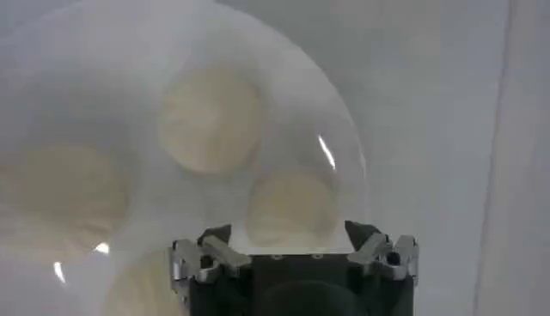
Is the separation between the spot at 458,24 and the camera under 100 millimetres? no
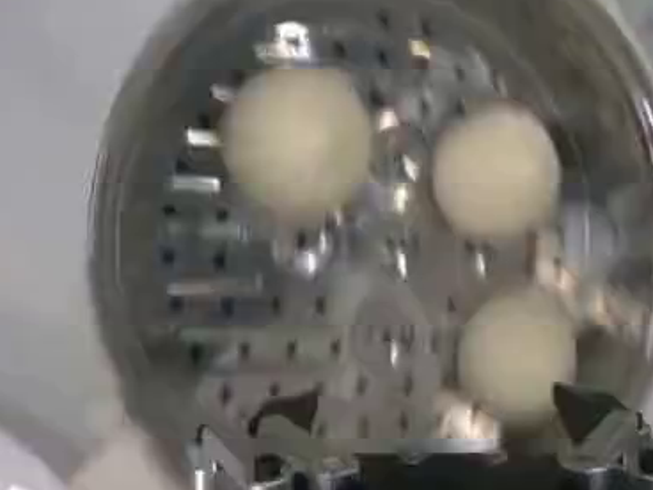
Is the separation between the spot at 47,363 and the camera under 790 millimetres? yes
